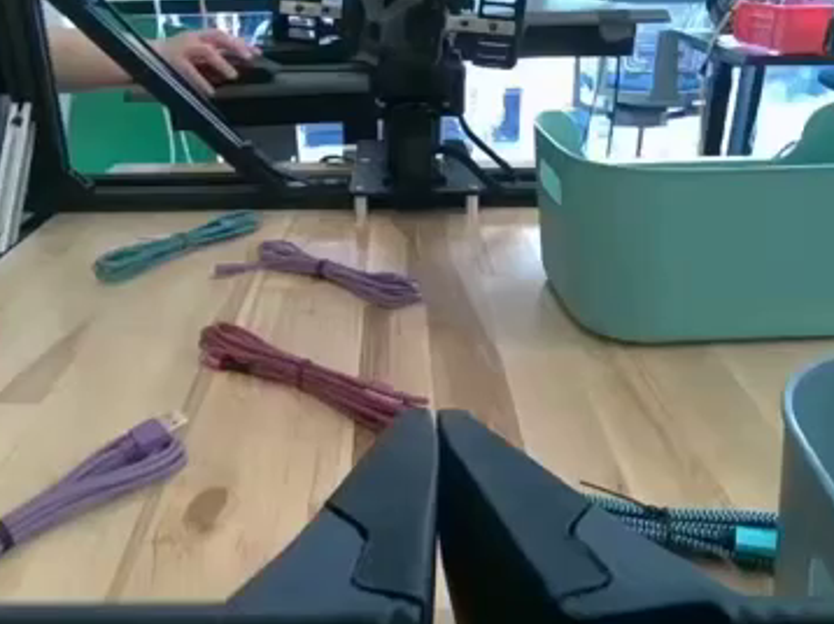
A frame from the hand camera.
Operator: What's the distance between the gripper's fingertips and the bin at (809, 240)?
Robot: roughly 41.2 centimetres
